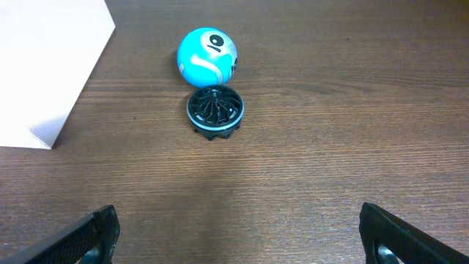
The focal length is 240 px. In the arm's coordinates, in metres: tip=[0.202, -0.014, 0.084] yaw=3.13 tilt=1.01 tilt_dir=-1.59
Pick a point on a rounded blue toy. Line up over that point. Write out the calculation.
Rounded blue toy: pixel (207, 54)
Spot straight below the gripper: (230, 250)
Error right in the picture: about -0.023 m
Error up in the picture: about 0.153 m
Picture right, in the arm's axes = (cos(yaw), sin(yaw)) = (cos(3.13), sin(3.13)) = (-1.000, 0.012)
Picture up, in the arm's axes = (-sin(yaw), cos(yaw)) = (-0.012, -1.000)
Move = error right * picture right + error up * picture up = -0.023 * (-1.000, 0.012) + 0.153 * (-0.012, -1.000) = (0.021, -0.153) m
New position = tip + move = (0.202, -0.014) + (0.021, -0.153) = (0.223, -0.167) m
Distance to move = sqrt(0.021^2 + (-0.153)^2) = 0.154 m
Lined up before moving (within 0.02 m)? 0.154 >= 0.02, so no
